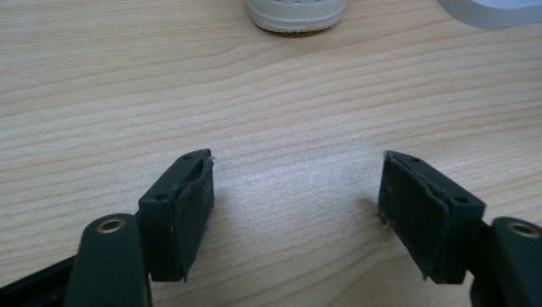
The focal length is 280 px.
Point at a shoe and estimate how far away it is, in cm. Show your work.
Pixel: (285, 15)
Endpoints: (251, 16), (340, 16)
Size in pixels = 340 − 251 = 89 px
Real size ≈ 4.9 cm
Distance = focal length × real size ÷ size in pixels = 280 × 4.9 ÷ 89 = 15.4 cm
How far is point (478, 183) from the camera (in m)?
0.111
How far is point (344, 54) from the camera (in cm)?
14.8
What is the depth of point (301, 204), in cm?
10.7
